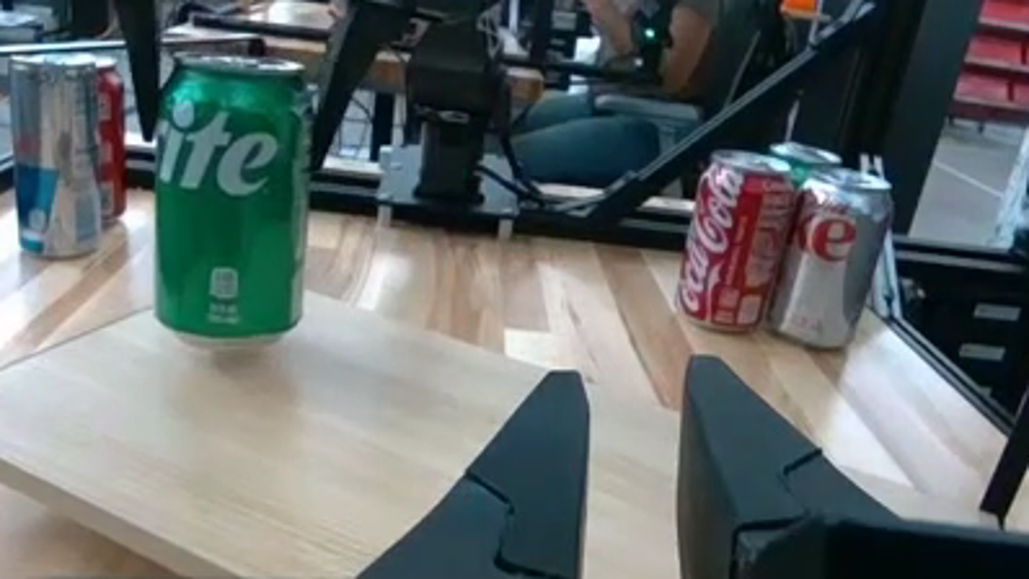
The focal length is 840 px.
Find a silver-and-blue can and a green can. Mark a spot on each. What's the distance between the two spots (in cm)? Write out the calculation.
Silver-and-blue can: pixel (53, 91), depth ≈ 54.5 cm
Green can: pixel (231, 177), depth ≈ 34.4 cm
Offset across the image ≈ 20.0 cm
Depth offset = 54.5 − 34.4 = 20.1 cm
Total distance = √(offset across the image² + depth offset²) = √(20.0² + 20.1²) = 28.4 cm
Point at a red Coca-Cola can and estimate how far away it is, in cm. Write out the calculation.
Pixel: (748, 189)
Opposite edges: (720, 329), (754, 157)
Size in pixels = √((754 − 720)² + (329 − 157)²) = 175 px
Real size ≈ 12.8 cm
Distance from the camera = focal length × real size / size in pixels = 840 × 12.8 / 175 = 61.4 cm
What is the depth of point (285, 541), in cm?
28.8
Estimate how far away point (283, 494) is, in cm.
31.1
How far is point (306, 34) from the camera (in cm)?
184.1
